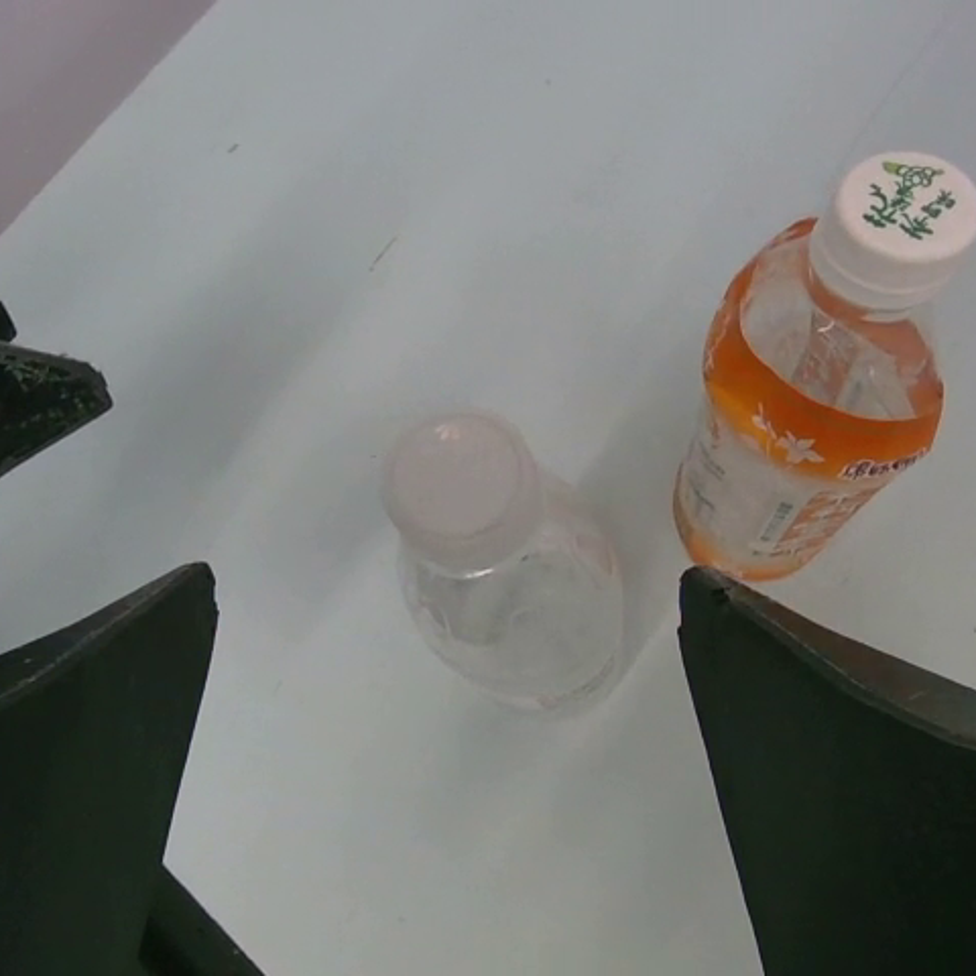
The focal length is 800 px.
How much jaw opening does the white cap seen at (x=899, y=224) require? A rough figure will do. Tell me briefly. About 28 millimetres across.
